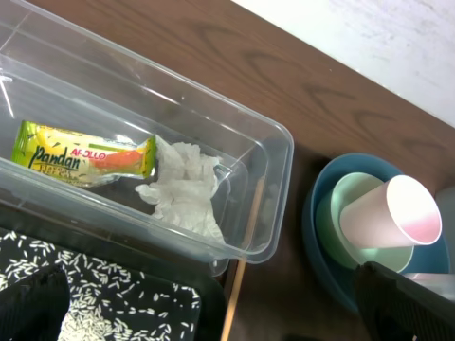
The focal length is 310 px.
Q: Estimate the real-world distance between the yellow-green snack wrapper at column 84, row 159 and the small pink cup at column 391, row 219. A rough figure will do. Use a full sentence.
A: The Euclidean distance from the yellow-green snack wrapper at column 84, row 159 to the small pink cup at column 391, row 219 measures 13 inches.
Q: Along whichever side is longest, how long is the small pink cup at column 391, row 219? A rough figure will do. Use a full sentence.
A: In real life, the small pink cup at column 391, row 219 is about 4 inches long.
